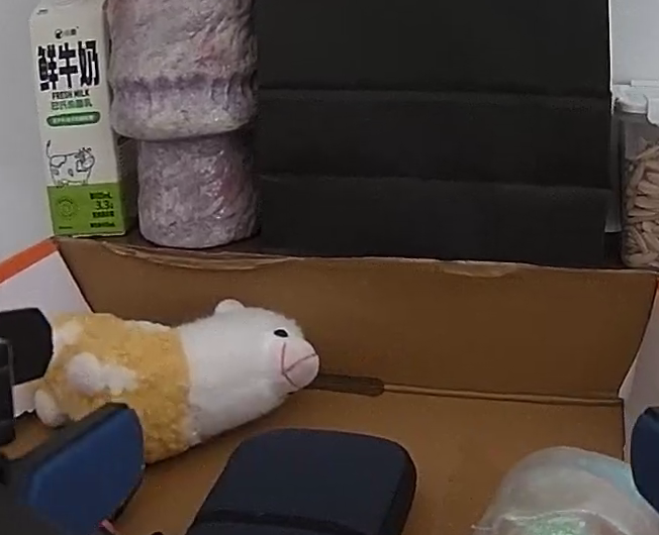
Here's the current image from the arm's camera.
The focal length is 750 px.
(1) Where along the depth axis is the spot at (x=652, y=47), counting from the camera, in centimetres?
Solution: 54.5
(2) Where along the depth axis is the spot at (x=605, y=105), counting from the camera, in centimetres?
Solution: 46.4
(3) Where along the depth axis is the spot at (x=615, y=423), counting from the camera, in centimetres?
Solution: 32.8
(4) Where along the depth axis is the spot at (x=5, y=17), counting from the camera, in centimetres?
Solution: 72.4
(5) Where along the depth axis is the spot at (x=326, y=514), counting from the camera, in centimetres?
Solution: 24.2
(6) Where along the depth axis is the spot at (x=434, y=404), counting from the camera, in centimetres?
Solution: 36.1
